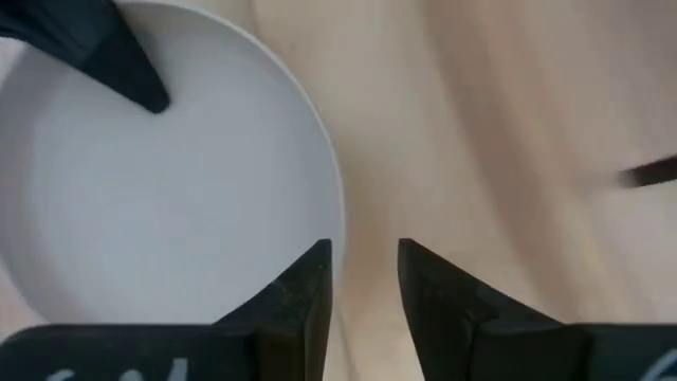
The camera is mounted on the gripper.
**I want to know how far the spot at pixel (650, 75) is from the camera. (in centimetres)**
19.2

**Is the camera more than 39 centimetres away from the spot at pixel (58, 251)?**
No.

**The spot at pixel (349, 249): less than 20 centimetres from camera?**
No.

**Which sits closer to the camera, the spot at pixel (386, 295) or the spot at pixel (80, 288), in this frame?**
spot at pixel (80, 288)

**Looking at this photo, what's the depth of the spot at pixel (353, 168) in centimetres?**
24.1

**i need the depth for the spot at pixel (581, 50)
(in centimetres)**
20.3

